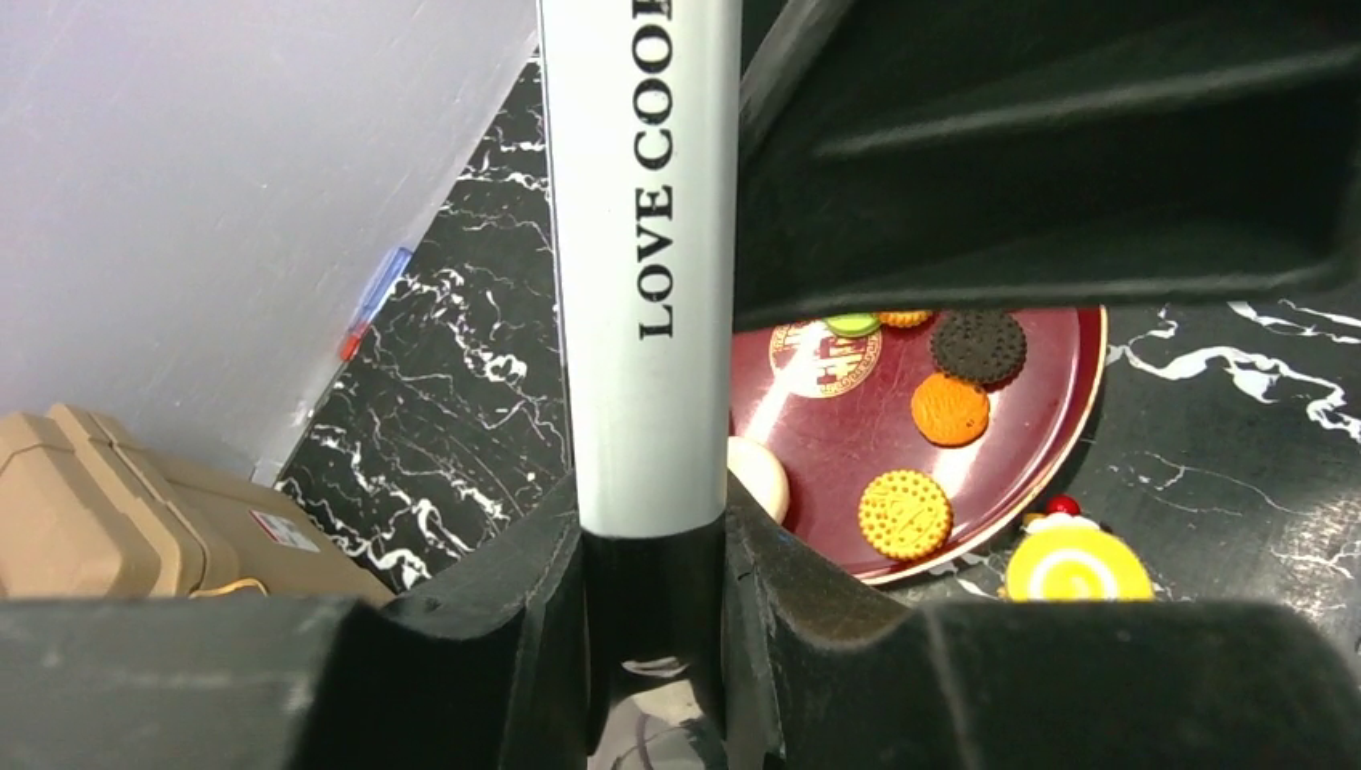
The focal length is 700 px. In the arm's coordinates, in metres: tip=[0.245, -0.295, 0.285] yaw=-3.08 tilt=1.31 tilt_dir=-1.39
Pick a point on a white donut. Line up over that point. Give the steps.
White donut: at (758, 469)
Where the gripper would land: (869, 603)
Error right in the image ≈ -0.050 m
Error up in the image ≈ 0.073 m
Image right, in the arm's axes = (cos(yaw), sin(yaw)) = (cos(-3.08), sin(-3.08)) = (-0.998, -0.062)
Image up, in the arm's axes = (-sin(yaw), cos(yaw)) = (0.062, -0.998)
Move = error right * image right + error up * image up = -0.050 * (-0.998, -0.062) + 0.073 * (0.062, -0.998) = (0.054, -0.070) m
New position = tip + move = (0.245, -0.295) + (0.054, -0.070) = (0.299, -0.365) m
Length of the move = sqrt(0.054^2 + (-0.070)^2) = 0.088 m
Lined up before the move (within 0.02 m)? 0.088 >= 0.02, so no
